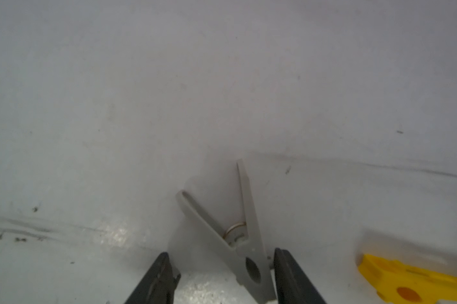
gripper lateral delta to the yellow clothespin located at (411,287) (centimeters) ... right 8.2
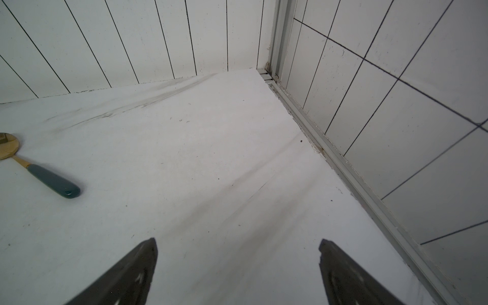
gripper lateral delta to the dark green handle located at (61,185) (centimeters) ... left 20.5
